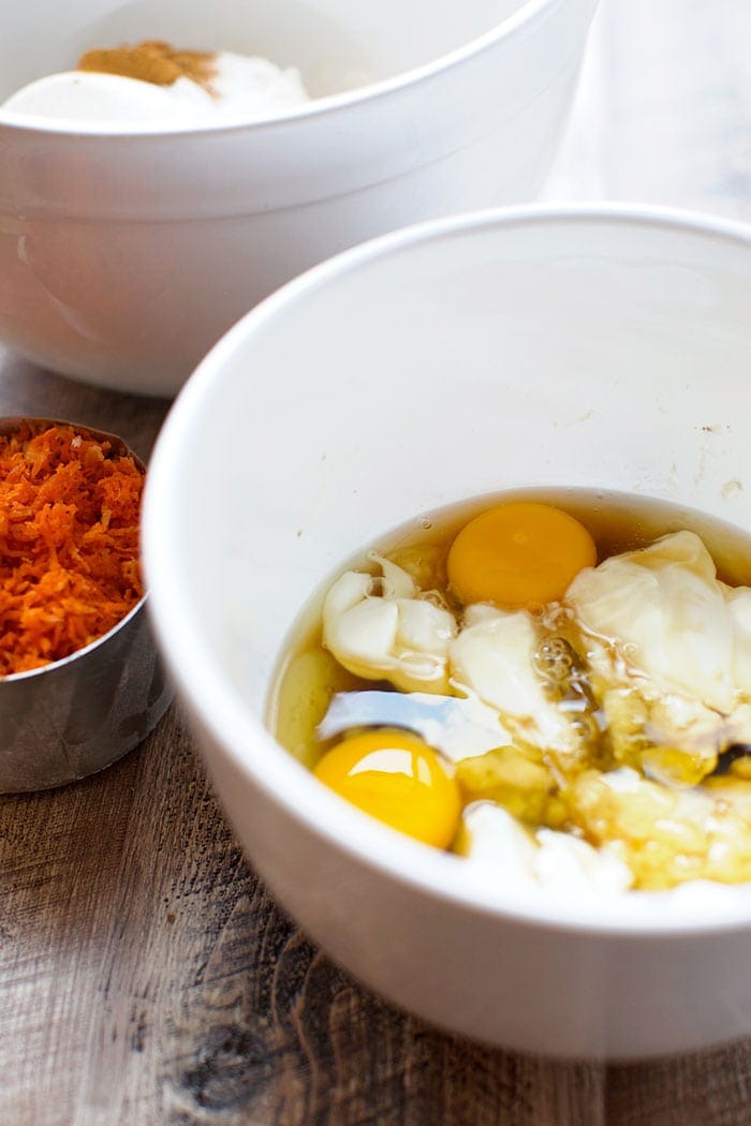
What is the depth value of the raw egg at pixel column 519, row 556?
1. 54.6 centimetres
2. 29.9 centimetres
1.
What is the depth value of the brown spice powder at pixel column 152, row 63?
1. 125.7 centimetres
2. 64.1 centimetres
2.
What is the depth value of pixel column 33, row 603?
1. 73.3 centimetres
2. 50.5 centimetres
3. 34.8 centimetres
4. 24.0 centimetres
2.
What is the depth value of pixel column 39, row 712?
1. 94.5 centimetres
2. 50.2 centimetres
2.
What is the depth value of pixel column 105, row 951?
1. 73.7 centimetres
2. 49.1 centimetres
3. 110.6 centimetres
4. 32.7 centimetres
2.
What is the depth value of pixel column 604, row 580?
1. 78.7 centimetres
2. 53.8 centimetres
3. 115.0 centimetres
2.
